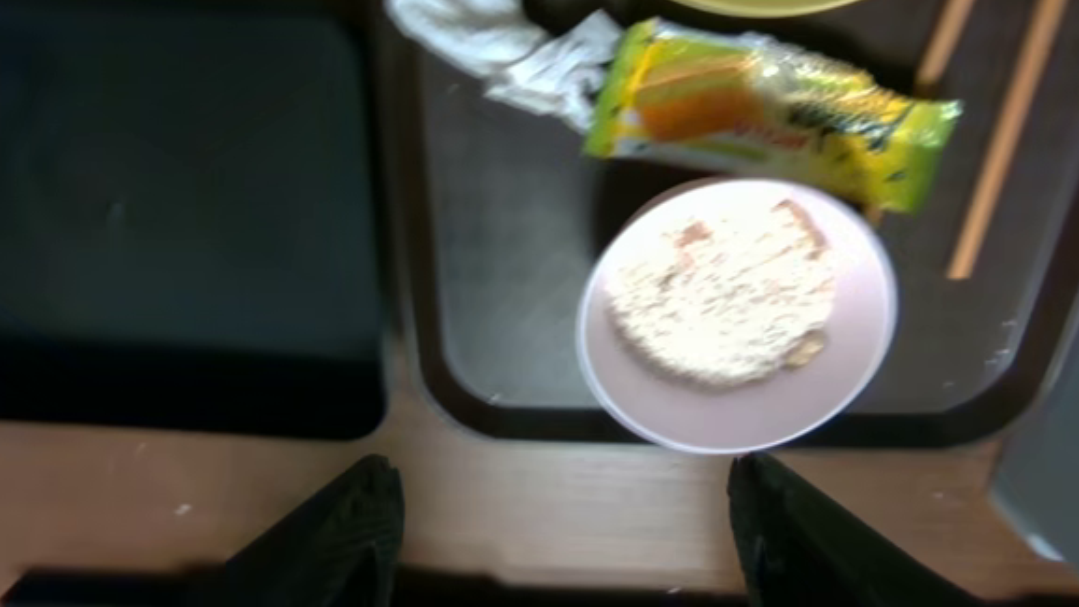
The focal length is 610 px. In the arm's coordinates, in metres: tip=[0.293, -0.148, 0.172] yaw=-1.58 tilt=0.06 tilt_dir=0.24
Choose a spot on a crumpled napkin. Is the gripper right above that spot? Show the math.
Crumpled napkin: pixel (471, 0)
Where the gripper would land: (563, 189)
Gap right in the image ≈ -0.034 m
Gap up in the image ≈ 0.073 m
Image right, in the arm's axes = (cos(yaw), sin(yaw)) = (cos(-1.58), sin(-1.58)) = (-0.009, -1.000)
Image up, in the arm's axes = (-sin(yaw), cos(yaw)) = (1.000, -0.009)
Move = gap right · image right + gap up · image up = -0.034 · (-0.009, -1.000) + 0.073 · (1.000, -0.009) = (0.073, 0.033) m
Goal = tip + move = (0.293, -0.148) + (0.073, 0.033) = (0.366, -0.115) m
Distance to move = √(0.073² + 0.033²) = 0.080 m
Lined up (within 0.02 m)? 0.080 ≥ 0.02, so no
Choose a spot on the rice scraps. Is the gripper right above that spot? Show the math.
Rice scraps: pixel (714, 299)
Where the gripper would land: (563, 189)
Gap right in the image ≈ 0.066 m
Gap up in the image ≈ -0.045 m
Image right, in the arm's axes = (cos(yaw), sin(yaw)) = (cos(-1.58), sin(-1.58)) = (-0.009, -1.000)
Image up, in the arm's axes = (-sin(yaw), cos(yaw)) = (1.000, -0.009)
Move = gap right · image right + gap up · image up = 0.066 · (-0.009, -1.000) + (-0.045) · (1.000, -0.009) = (-0.046, -0.066) m
Goal = tip + move = (0.293, -0.148) + (-0.046, -0.066) = (0.247, -0.214) m
Distance to move = √((-0.046)² + (-0.066)²) = 0.080 m
Lined up (within 0.02 m)? 0.080 ≥ 0.02, so no
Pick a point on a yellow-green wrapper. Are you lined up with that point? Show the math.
Yellow-green wrapper: pixel (770, 105)
Where the gripper would land: (563, 189)
Gap right in the image ≈ 0.080 m
Gap up in the image ≈ 0.038 m
Image right, in the arm's axes = (cos(yaw), sin(yaw)) = (cos(-1.58), sin(-1.58)) = (-0.009, -1.000)
Image up, in the arm's axes = (-sin(yaw), cos(yaw)) = (1.000, -0.009)
Move = gap right · image right + gap up · image up = 0.080 · (-0.009, -1.000) + 0.038 · (1.000, -0.009) = (0.037, -0.080) m
Goal = tip + move = (0.293, -0.148) + (0.037, -0.080) = (0.330, -0.228) m
Distance to move = √(0.037² + (-0.080)²) = 0.088 m
Lined up (within 0.02 m)? 0.088 ≥ 0.02, so no
